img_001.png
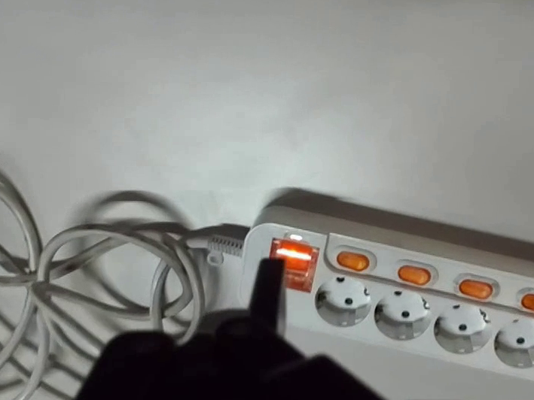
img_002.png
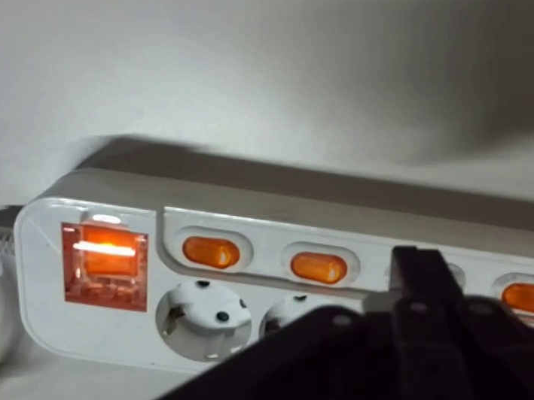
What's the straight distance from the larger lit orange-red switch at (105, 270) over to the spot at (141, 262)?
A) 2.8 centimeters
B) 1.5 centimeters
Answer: B
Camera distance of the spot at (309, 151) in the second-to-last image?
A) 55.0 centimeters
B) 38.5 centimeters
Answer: B
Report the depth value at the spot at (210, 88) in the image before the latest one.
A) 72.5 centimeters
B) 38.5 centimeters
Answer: B
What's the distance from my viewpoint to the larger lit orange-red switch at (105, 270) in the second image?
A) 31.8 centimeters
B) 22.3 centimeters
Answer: B
